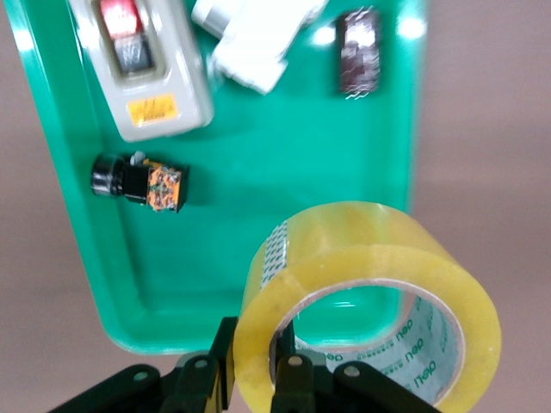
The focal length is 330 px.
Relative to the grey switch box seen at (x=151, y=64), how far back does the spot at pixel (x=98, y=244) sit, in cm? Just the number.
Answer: 7.0
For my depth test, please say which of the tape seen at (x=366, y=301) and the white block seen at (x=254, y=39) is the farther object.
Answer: tape
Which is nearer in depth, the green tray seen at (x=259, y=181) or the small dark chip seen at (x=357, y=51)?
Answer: small dark chip
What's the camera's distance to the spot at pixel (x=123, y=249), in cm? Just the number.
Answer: 29.3
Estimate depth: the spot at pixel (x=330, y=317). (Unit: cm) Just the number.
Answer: 31.1
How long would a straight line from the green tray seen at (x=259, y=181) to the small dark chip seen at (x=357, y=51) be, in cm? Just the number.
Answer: 12.0
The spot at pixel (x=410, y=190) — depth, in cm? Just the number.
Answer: 27.9
